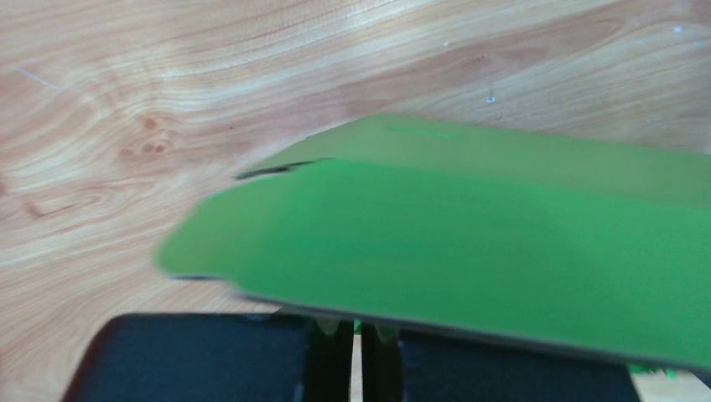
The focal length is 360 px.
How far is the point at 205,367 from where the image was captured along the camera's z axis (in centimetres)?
3.1

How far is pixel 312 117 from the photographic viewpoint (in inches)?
5.95

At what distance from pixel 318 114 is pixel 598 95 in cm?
11.0

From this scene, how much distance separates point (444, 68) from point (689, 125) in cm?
9.6

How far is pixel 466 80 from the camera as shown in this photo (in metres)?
0.142

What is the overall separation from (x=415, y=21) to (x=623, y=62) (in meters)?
0.080

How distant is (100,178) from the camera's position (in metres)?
0.167

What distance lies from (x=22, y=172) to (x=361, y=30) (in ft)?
0.565

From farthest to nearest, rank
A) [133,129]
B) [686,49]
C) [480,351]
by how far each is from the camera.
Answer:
[133,129] > [686,49] > [480,351]

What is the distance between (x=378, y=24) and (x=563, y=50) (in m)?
0.071

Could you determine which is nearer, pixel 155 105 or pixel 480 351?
pixel 480 351

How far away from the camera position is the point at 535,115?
0.467ft

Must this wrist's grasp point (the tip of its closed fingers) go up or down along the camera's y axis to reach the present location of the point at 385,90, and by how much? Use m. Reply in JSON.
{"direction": "up", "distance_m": 0.063}

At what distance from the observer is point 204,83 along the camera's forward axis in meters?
0.152

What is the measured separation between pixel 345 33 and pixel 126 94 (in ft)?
0.325

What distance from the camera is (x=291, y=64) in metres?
0.147

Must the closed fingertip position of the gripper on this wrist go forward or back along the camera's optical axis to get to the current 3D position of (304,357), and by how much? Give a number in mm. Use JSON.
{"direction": "back", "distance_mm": 117}

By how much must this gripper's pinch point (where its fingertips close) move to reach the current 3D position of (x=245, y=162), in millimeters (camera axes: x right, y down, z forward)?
(-50, -36, 9)

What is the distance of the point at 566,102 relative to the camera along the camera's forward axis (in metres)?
0.140

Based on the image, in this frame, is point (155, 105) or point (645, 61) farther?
point (155, 105)

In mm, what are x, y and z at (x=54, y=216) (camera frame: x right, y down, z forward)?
(-150, 6, 174)

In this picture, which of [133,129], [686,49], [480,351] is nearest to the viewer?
[480,351]

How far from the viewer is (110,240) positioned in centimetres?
17.4

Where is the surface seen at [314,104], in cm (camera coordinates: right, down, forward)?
(-1.9, -4.1, 15.0)

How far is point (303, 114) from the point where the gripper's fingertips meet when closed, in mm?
60

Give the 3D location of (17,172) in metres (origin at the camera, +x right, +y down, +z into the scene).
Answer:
(-0.164, -0.015, 0.170)

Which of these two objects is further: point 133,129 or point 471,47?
point 133,129
